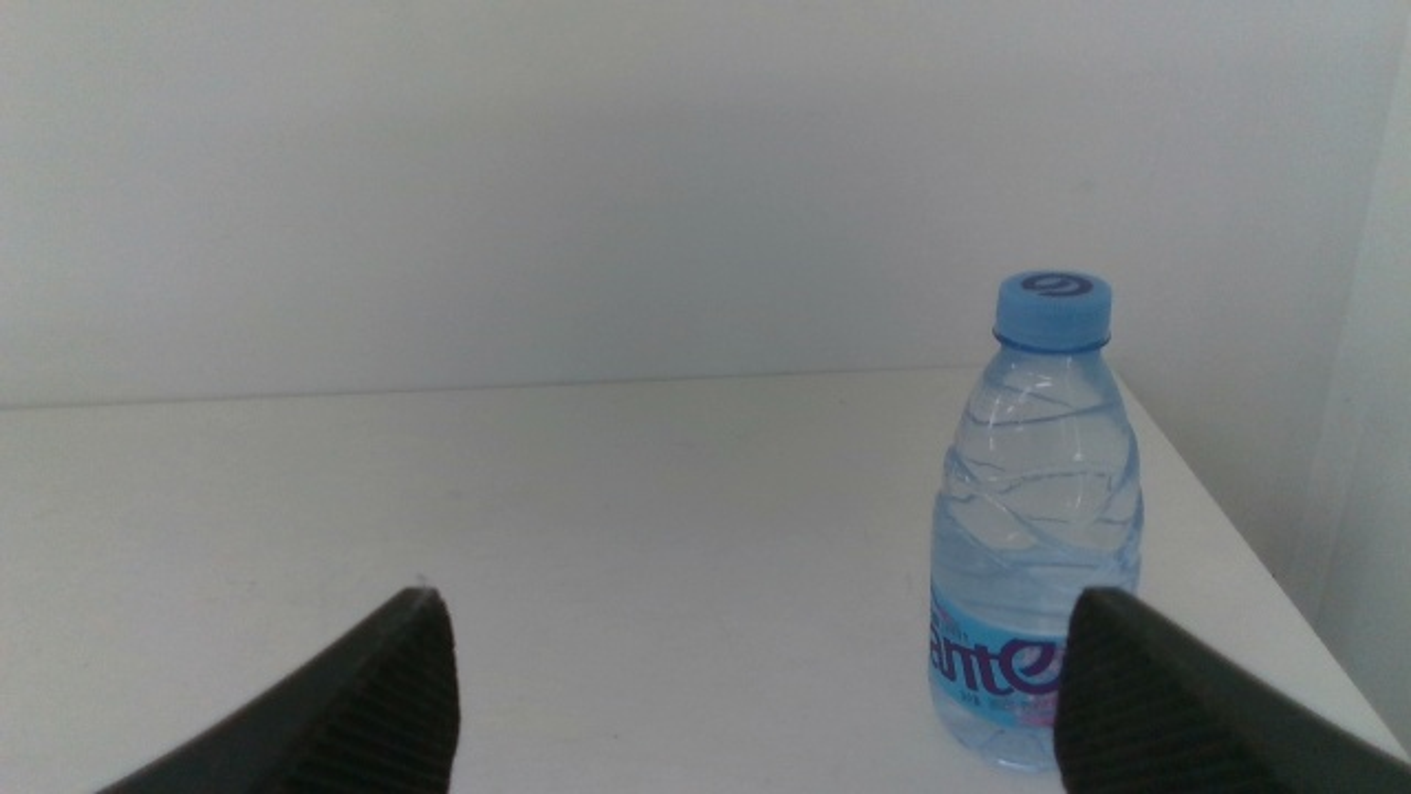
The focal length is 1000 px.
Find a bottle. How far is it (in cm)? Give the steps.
Location: (1037, 526)
Edges: (933, 518), (1140, 524)
Size in the image = √((1140 - 933)² + (524 - 518)²) = 207 px
True size ≈ 6.1 cm
Distance from the camera = focal length × true size / size in the image = 1000 × 6.1 / 207 = 29.5 cm
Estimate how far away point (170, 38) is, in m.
0.57
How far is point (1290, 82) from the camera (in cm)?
55.8
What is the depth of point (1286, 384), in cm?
63.9
